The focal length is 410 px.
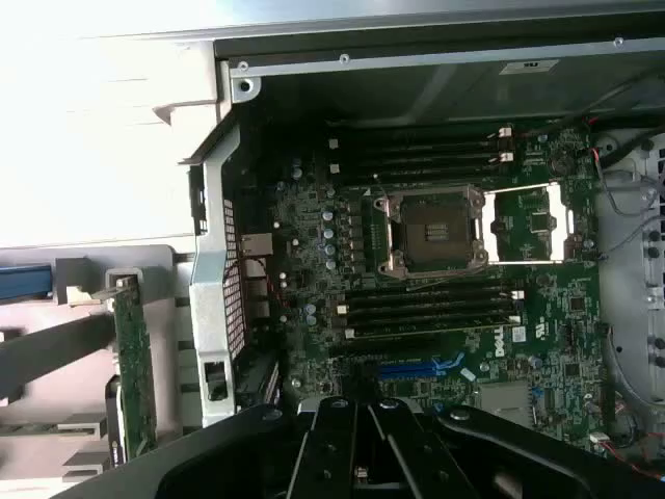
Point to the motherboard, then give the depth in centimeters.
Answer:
(311, 229), 34.7 centimeters

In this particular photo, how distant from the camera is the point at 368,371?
35.3cm

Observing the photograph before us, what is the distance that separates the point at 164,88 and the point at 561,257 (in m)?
0.288

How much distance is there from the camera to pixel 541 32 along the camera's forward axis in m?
0.217

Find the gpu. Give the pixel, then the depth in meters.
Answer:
[134, 364], 0.310 meters

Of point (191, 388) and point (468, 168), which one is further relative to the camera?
point (191, 388)

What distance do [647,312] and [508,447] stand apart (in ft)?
1.240

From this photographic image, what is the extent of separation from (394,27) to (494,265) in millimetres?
223

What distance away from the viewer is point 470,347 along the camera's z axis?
0.355 m

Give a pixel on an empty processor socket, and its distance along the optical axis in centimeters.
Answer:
(433, 231), 34.9 centimeters

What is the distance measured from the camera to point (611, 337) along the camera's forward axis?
335 millimetres

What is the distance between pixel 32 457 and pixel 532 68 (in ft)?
1.653

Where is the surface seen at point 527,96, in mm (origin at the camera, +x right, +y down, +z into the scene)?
(143, -115, 296)

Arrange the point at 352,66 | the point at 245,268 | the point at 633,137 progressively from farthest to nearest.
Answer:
the point at 633,137, the point at 245,268, the point at 352,66

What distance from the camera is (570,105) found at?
325 mm

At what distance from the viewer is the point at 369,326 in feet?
1.123

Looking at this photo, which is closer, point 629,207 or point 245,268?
point 245,268

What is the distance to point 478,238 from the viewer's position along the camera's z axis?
347mm

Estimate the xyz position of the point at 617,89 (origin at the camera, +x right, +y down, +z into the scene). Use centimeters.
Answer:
(19.6, -11.2, 27.6)

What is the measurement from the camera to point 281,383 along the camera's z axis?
35.1cm
